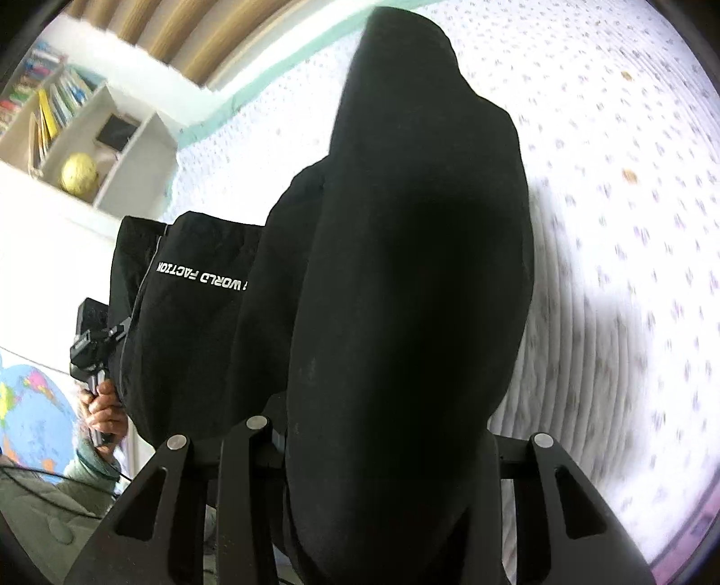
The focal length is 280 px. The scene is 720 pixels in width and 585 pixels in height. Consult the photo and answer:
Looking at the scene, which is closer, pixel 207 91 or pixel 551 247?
pixel 551 247

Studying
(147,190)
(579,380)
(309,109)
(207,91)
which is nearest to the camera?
(579,380)

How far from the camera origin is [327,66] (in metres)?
0.54

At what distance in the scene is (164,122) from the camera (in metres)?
0.93

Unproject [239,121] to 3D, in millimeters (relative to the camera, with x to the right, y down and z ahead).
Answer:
(-424, -634, 757)

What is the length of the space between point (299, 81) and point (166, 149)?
3.435ft

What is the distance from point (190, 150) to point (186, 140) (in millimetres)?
131

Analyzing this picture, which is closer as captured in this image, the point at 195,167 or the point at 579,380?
the point at 579,380

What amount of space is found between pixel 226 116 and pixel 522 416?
4.202ft

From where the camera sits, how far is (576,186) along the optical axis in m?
0.19

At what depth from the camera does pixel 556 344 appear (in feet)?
0.60

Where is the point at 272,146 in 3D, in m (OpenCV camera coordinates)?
(-0.207, -0.369, 0.559)

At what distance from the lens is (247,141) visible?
664mm

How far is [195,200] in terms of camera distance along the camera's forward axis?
2.587 feet

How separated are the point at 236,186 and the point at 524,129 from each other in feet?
2.08

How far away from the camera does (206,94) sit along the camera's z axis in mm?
806

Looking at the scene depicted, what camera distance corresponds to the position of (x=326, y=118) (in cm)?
46.7
